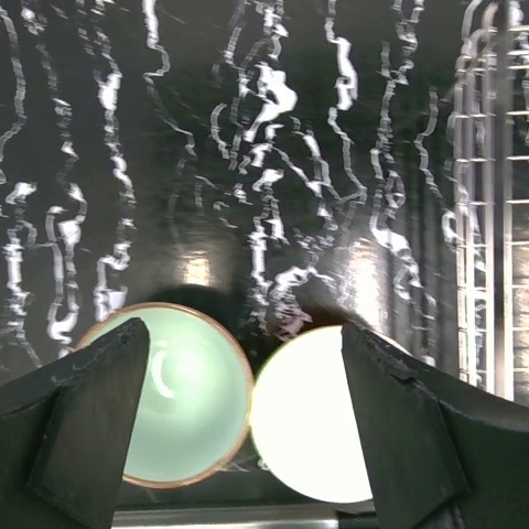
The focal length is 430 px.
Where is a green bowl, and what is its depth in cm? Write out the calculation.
Location: (190, 429)
Endpoints: (146, 303), (205, 478)
Apparent span = √((205 − 146)² + (478 − 303)²) = 185 px
Actual span ≈ 11.8 cm
Depth = focal length × actual span / apparent span = 430 × 11.8 / 185 = 27.4 cm
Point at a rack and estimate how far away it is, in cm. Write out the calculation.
Location: (500, 330)
Endpoints: (527, 25), (527, 379)
Apparent span = 379 − 25 = 354 px
Actual span ≈ 26.5 cm
Depth = focal length × actual span / apparent span = 430 × 26.5 / 354 = 32.2 cm
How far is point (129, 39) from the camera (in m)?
0.320
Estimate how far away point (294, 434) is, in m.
0.292
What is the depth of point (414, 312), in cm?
32.8
